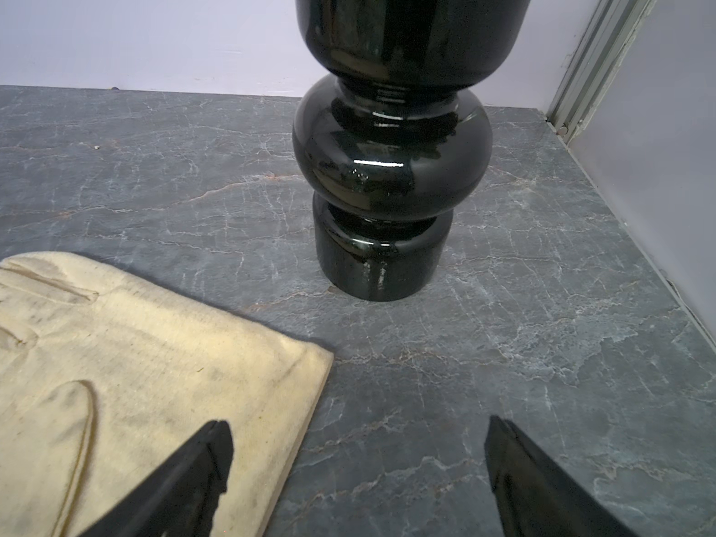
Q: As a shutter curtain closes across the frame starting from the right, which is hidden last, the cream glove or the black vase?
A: the cream glove
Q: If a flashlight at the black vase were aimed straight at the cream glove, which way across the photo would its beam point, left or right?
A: left
